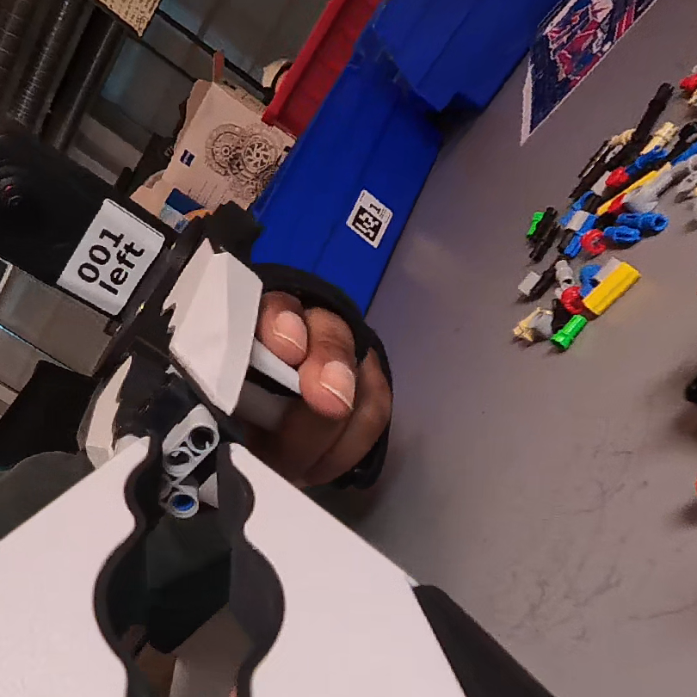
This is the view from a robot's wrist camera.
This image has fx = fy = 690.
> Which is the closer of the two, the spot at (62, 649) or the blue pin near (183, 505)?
the spot at (62, 649)
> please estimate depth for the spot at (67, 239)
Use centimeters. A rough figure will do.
27 centimeters
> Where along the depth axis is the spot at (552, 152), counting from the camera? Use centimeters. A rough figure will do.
41 centimeters
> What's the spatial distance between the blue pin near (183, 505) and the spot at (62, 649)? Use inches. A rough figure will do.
3 inches
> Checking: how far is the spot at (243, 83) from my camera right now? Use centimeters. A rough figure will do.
331 centimeters
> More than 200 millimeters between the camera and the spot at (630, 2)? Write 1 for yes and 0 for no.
1
